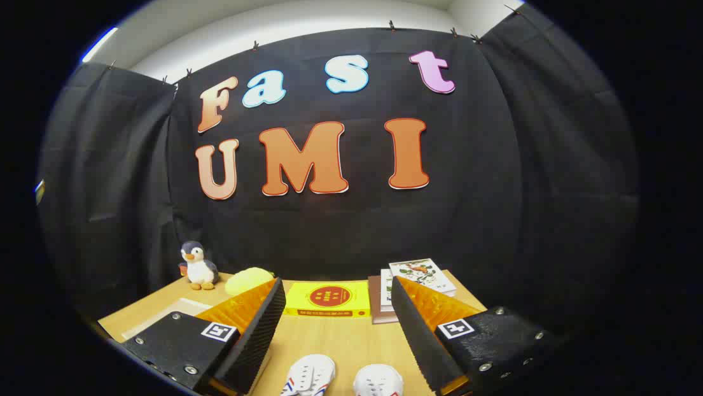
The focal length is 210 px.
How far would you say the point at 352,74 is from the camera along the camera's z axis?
0.735 meters

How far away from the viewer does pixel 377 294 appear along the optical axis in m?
0.547

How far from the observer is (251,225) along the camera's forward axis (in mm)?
835

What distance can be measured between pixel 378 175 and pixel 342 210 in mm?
207

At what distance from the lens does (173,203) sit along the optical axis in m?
0.836

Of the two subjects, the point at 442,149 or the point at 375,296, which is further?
the point at 442,149

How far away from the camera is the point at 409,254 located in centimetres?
80.0

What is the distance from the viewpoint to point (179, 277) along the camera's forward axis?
769 millimetres

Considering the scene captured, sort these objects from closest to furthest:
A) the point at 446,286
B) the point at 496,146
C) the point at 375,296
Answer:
the point at 446,286
the point at 375,296
the point at 496,146

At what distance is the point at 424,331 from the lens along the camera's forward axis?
72mm

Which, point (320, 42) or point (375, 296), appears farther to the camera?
point (320, 42)

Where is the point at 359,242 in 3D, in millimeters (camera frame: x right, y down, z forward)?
(34, 200, 808)

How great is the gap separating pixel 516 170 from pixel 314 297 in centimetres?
96.8

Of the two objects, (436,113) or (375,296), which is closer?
(375,296)

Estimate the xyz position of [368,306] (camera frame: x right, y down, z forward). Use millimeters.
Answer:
(49, 331, 487)

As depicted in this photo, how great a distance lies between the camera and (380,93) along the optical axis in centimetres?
74.5

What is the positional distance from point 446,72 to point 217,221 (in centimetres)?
133.3

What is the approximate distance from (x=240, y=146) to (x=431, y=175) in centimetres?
81.6

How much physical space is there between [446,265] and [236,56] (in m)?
1.610

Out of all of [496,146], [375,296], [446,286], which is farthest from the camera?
[496,146]

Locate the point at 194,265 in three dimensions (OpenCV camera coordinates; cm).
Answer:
(-57.8, 29.6, 58.0)

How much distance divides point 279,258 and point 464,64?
1.358 m

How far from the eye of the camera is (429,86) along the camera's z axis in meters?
0.722
